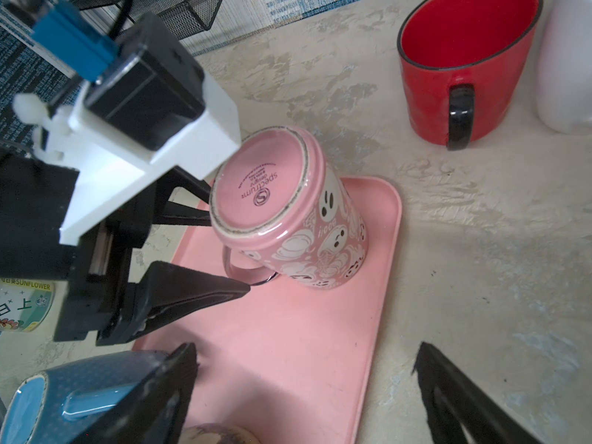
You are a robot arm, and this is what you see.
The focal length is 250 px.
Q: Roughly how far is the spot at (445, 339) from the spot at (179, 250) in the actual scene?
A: About 310 mm, straight-line.
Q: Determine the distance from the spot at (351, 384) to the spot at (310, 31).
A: 476 mm or so.
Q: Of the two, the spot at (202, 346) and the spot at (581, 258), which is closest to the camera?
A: The spot at (581, 258) is nearer the lens.
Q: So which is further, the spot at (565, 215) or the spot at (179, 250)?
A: The spot at (179, 250) lies farther out.
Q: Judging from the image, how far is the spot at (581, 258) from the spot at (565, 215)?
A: I get 30 mm.
